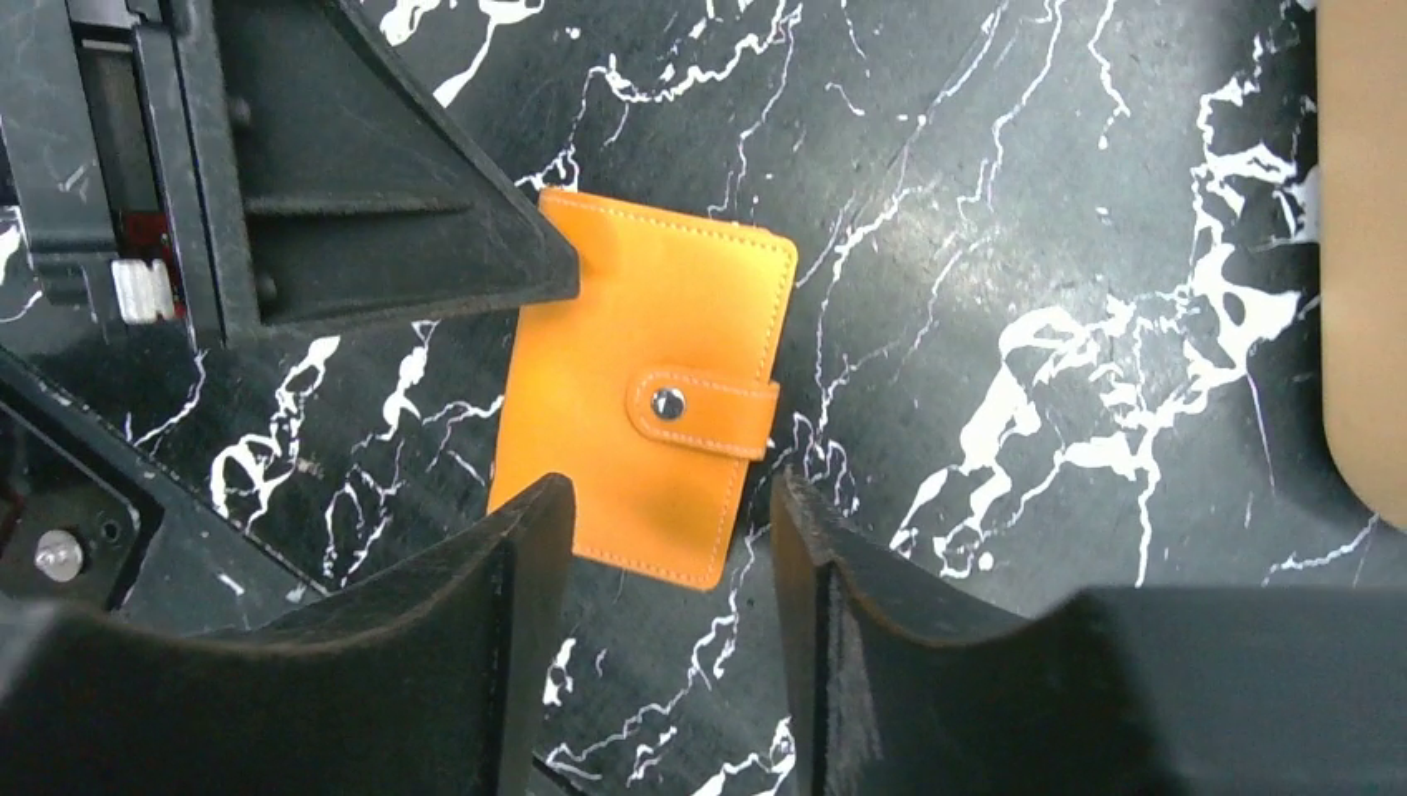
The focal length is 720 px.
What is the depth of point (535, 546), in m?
0.114
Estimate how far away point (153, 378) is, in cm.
26.1
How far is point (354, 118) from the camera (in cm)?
14.0
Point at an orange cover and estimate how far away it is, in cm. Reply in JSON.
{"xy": [642, 390], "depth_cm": 20.3}
